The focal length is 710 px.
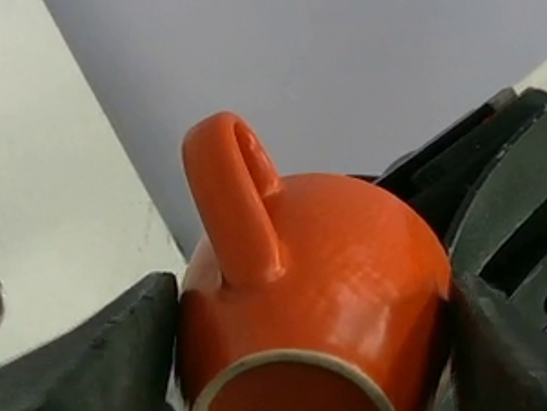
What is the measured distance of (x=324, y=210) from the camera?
0.144 metres

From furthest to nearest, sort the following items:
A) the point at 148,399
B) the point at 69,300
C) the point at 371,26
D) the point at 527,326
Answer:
the point at 371,26
the point at 69,300
the point at 148,399
the point at 527,326

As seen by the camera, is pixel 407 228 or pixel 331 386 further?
pixel 407 228

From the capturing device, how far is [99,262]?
0.627 m

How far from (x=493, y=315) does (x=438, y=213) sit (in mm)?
100

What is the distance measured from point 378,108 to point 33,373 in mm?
614

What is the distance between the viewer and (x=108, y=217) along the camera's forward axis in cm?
66.3

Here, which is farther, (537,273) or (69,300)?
(69,300)

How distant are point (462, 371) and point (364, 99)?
0.569 metres

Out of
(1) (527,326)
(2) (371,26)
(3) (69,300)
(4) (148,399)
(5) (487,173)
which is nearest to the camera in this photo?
(1) (527,326)

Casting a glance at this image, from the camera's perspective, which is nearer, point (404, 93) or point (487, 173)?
point (487, 173)

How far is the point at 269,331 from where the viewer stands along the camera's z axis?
127 millimetres

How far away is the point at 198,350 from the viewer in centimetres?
13.5

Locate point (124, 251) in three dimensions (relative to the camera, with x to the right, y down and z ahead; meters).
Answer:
(-0.134, 0.042, 0.662)

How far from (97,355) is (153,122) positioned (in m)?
0.669

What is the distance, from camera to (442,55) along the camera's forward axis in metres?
0.653

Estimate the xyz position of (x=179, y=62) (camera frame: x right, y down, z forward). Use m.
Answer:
(-0.094, -0.145, 0.733)

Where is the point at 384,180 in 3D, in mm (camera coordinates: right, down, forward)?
(38, -8, 238)

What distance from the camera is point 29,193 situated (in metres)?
0.590

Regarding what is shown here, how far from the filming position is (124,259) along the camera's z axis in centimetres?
65.8

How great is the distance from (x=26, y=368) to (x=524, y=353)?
6.9cm

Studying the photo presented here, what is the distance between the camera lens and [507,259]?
207 mm

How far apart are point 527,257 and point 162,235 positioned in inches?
21.68
